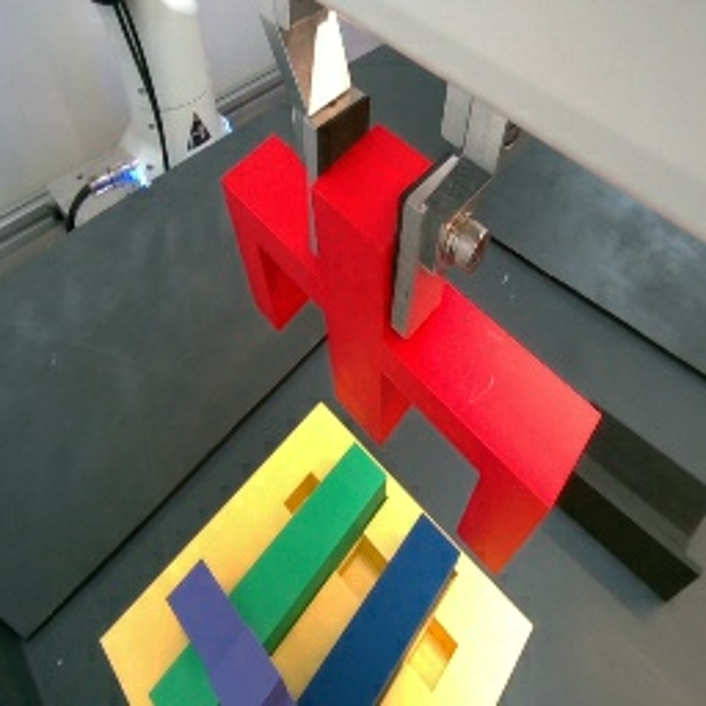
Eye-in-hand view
### Which is the far one, the spot at (28, 263) or the spot at (359, 431)?
The spot at (359, 431), it's more distant.

### What's the depth of the spot at (351, 100) in this frame? No need to be exact.
Somewhere near 5 inches.

### Which of the spot at (522, 506) or the spot at (635, 519) is the shorter distance from the camera?
Looks like the spot at (522, 506).

